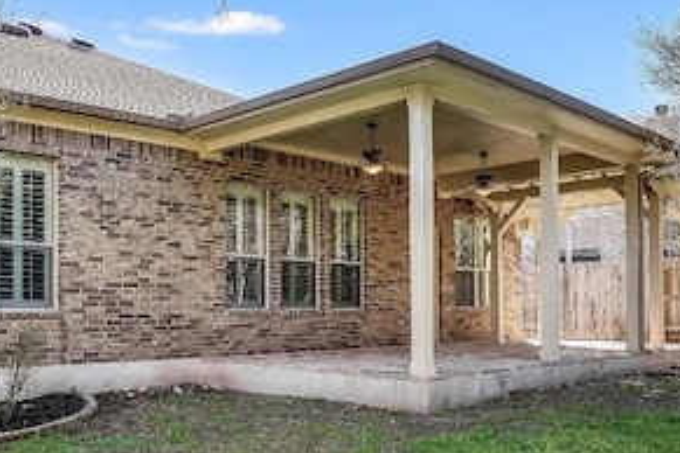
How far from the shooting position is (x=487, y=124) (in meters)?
10.2

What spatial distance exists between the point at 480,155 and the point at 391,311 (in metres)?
2.88

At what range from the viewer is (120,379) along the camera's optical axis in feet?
28.9

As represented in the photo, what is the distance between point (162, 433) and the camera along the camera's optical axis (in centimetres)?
657

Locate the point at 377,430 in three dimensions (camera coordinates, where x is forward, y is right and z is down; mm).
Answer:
(6736, 324, 1850)

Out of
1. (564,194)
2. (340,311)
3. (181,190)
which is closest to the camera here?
(181,190)

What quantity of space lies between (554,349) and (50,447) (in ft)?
21.0

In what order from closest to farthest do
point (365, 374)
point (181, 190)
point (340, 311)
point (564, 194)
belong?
point (365, 374) < point (181, 190) < point (340, 311) < point (564, 194)

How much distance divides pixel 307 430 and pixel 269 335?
4054mm

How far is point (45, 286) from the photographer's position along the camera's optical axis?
27.5 feet

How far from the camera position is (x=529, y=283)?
2211 cm

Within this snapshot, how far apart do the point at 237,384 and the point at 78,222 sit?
280 cm

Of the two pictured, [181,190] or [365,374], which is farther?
[181,190]

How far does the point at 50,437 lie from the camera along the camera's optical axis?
20.6 feet

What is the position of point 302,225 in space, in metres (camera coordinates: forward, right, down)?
(11.61, -0.60, 0.01)

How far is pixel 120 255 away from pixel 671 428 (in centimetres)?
618

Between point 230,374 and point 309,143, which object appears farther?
point 309,143

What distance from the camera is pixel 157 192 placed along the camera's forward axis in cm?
954

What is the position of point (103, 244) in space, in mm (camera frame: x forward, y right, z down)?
(8889, -2863, 216)

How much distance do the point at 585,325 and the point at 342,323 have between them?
872 cm

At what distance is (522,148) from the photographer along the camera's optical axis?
11.8 metres

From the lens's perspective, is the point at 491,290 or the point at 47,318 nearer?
the point at 47,318

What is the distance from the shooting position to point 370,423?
7060 mm
